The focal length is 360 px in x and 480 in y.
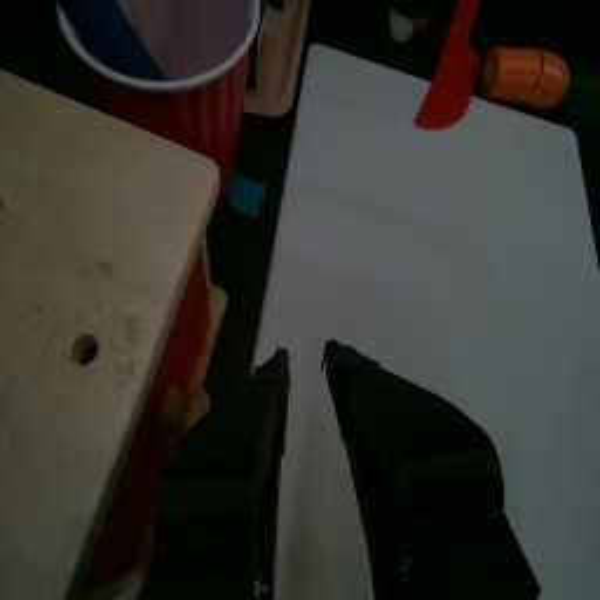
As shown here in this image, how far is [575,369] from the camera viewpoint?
26.1 cm

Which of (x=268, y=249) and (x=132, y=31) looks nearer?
(x=132, y=31)

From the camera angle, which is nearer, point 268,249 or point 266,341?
point 266,341

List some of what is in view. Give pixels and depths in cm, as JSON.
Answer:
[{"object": "red knife", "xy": [453, 71], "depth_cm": 34.5}, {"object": "wooden box", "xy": [83, 282], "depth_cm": 12.6}, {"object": "white board", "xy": [434, 282], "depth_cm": 26.7}]

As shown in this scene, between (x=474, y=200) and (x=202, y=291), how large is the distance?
231mm

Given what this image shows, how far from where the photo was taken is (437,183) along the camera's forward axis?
11.73 inches

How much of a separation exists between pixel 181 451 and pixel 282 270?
0.181 meters

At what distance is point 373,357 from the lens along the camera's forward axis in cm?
24.3

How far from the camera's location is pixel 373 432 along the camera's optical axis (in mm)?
89

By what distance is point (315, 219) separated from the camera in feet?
0.889

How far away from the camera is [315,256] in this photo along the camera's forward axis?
0.856 feet

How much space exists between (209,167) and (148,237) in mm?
35

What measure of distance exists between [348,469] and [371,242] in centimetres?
12.5

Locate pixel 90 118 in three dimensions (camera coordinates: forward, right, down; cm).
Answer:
(14.9, -8.7, -5.9)

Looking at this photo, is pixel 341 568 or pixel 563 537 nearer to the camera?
pixel 341 568

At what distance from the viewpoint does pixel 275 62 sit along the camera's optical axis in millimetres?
319

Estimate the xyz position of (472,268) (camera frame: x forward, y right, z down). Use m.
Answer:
(0.276, 0.132, -0.022)

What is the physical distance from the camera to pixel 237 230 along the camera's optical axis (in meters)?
0.261
